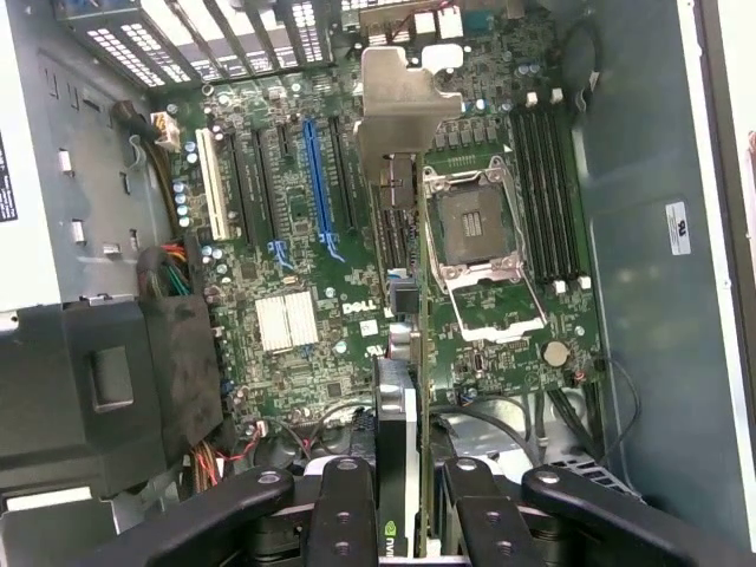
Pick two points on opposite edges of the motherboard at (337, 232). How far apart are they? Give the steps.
Physical span ≈ 30.8 cm
Edges: (198, 256), (577, 191)
Span in pixels = √((577 - 198)² + (256 - 191)²) = 385 px
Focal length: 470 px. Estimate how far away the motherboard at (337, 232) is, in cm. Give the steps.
Distance from the camera = focal length × physical span / span in pixels = 470 × 30.8 / 385 = 37.6 cm
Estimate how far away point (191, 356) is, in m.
0.309
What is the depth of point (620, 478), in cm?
37.6
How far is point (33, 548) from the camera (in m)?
0.245
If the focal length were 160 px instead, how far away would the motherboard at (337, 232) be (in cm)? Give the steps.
Distance from the camera = focal length × physical span / span in pixels = 160 × 30.8 / 385 = 12.8 cm
